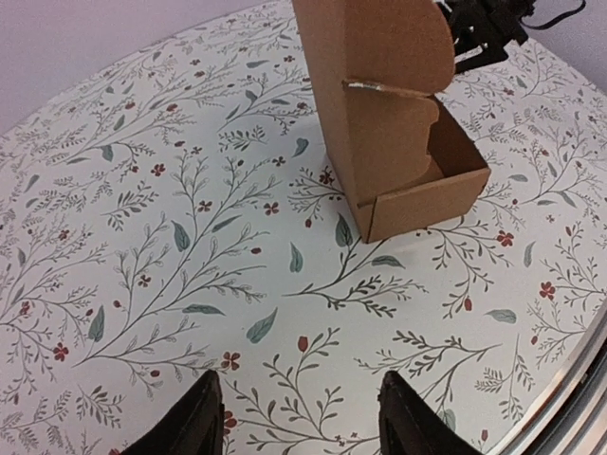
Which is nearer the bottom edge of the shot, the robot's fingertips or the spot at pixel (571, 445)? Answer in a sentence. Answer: The spot at pixel (571, 445) is nearer the bottom of the shot than the robot's fingertips.
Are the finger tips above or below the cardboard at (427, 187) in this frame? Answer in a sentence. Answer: The finger tips appear below the cardboard at (427, 187) in the frame.
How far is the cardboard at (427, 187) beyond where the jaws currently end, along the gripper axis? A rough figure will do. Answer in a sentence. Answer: Projected onto the approach axis, the distance from the fingertips to the cardboard comes to 6 inches.
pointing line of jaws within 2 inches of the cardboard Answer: no
